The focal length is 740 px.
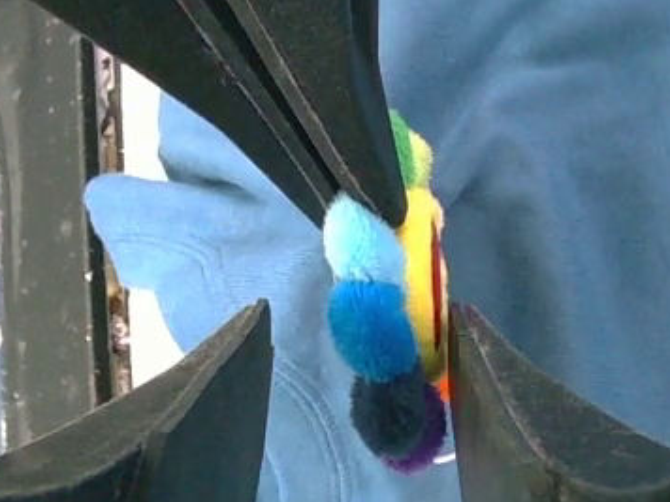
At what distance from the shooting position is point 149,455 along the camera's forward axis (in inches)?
3.11

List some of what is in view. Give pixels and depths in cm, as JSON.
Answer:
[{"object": "brooch", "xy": [377, 328], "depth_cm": 11.8}]

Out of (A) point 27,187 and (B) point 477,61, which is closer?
(B) point 477,61

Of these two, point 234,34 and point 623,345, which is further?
point 623,345

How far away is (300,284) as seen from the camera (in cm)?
23.7

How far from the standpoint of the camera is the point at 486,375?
10.3 centimetres

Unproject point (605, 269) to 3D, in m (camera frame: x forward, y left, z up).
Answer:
(0.188, -0.070, -0.005)

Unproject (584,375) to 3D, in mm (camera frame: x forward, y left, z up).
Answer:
(189, -65, -32)

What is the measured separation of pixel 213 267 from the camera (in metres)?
0.252

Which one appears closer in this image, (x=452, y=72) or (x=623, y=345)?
(x=623, y=345)

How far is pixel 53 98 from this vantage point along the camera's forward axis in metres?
0.333

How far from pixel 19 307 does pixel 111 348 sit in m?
0.054

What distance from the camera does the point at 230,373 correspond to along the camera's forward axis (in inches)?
4.45

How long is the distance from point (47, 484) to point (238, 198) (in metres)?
0.187

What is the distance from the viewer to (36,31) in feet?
1.127

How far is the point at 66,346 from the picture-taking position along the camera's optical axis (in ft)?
1.032

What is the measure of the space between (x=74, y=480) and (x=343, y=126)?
0.195 feet

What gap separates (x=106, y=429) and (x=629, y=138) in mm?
151
